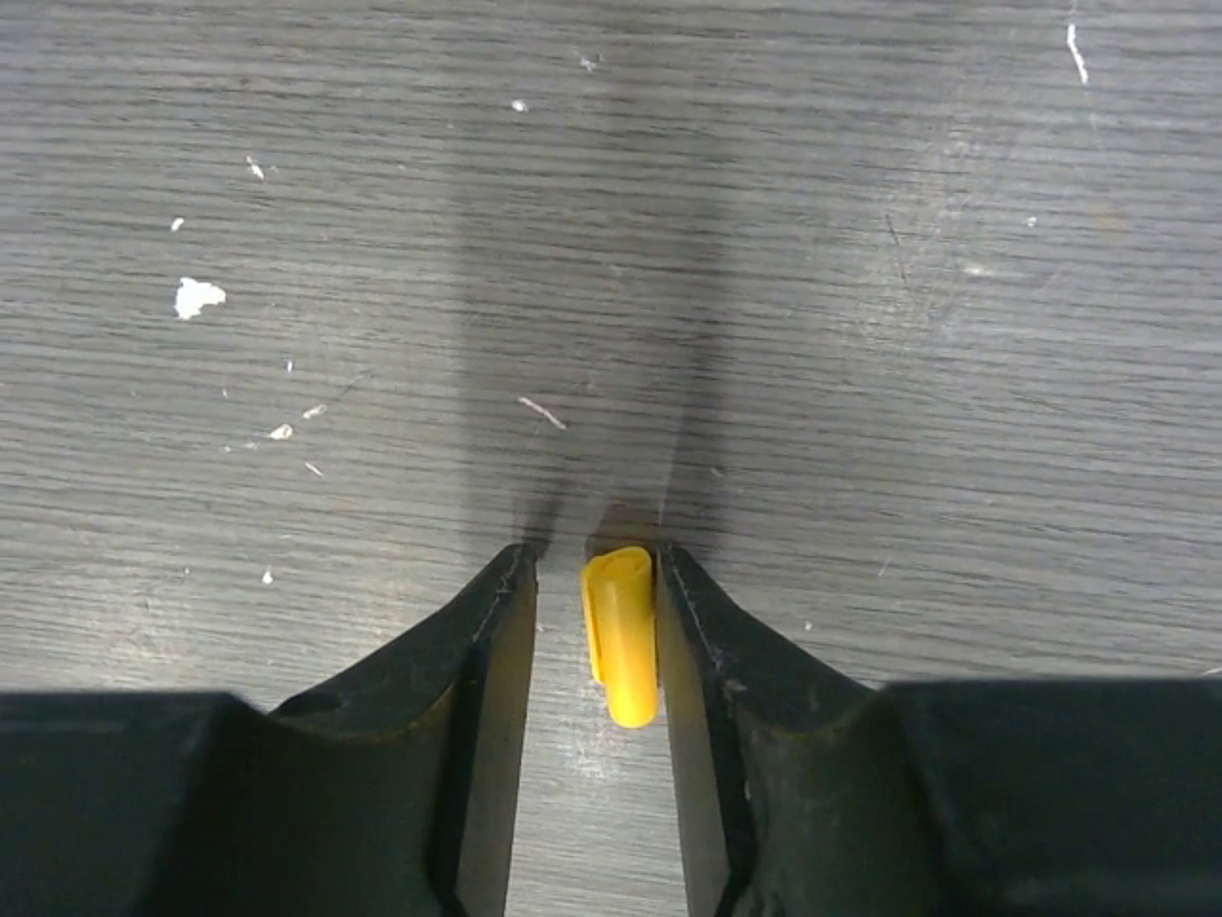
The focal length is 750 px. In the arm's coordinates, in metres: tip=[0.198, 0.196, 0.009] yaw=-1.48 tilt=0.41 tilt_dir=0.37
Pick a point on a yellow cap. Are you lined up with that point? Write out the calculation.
Yellow cap: at (617, 581)
Where the gripper would land: (589, 557)
Error right in the image ≈ 0.006 m
Error up in the image ≈ -0.001 m
Image right, in the arm's axes = (cos(yaw), sin(yaw)) = (cos(-1.48), sin(-1.48)) = (0.091, -0.996)
Image up, in the arm's axes = (-sin(yaw), cos(yaw)) = (0.996, 0.091)
Move = error right × image right + error up × image up = 0.006 × (0.091, -0.996) + (-0.001) × (0.996, 0.091) = (0.000, -0.006) m
Goal = tip + move = (0.198, 0.196) + (0.000, -0.006) = (0.198, 0.190) m
Length of the move = √(0.000² + (-0.006)²) = 0.006 m
Lined up (within 0.02 m)? 0.006 < 0.02, so yes
